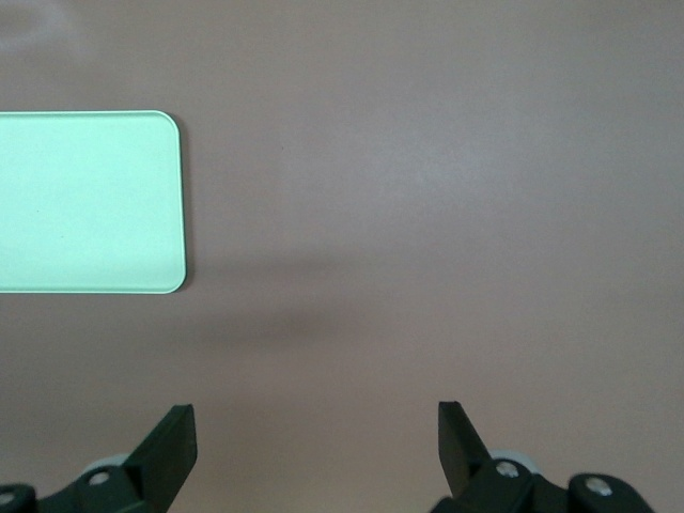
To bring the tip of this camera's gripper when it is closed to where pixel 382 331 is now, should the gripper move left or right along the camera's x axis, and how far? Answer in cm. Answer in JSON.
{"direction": "right", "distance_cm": 6.7}

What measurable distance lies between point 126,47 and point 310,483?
2.335 ft

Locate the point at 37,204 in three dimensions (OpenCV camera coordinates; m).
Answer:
(-0.459, -0.080, 0.613)

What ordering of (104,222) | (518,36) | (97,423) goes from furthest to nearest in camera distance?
(97,423)
(104,222)
(518,36)

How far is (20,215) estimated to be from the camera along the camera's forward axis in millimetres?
615

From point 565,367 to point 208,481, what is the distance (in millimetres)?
586

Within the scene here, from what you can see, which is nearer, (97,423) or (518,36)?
(518,36)

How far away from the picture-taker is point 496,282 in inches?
23.79

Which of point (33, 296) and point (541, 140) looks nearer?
point (541, 140)

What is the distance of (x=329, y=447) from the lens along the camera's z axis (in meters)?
0.646

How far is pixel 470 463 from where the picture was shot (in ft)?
0.369

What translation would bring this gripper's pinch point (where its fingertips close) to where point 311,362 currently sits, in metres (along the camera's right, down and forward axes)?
(-0.039, 0.100, 0.467)

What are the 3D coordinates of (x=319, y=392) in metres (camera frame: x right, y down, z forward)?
(-0.039, 0.207, 0.636)

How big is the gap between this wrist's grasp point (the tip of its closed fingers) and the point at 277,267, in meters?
0.462

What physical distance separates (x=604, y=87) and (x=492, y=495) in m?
0.641

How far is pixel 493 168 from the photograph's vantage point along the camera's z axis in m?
0.585

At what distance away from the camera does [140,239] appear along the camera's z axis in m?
0.615

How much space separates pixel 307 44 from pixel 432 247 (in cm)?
33.6

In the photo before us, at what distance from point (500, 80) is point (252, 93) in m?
0.348

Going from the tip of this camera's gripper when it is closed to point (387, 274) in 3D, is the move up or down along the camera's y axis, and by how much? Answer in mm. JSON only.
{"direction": "up", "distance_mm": 36}

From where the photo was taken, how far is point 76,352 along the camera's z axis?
2.113 ft

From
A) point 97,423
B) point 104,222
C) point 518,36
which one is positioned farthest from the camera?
point 97,423

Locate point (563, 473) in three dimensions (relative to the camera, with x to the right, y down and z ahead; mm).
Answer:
(340, 335, 636)

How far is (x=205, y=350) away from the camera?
0.635 metres

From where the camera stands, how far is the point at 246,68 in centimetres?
58.2

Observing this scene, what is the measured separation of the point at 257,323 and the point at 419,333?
245 millimetres

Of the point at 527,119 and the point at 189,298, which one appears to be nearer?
the point at 527,119
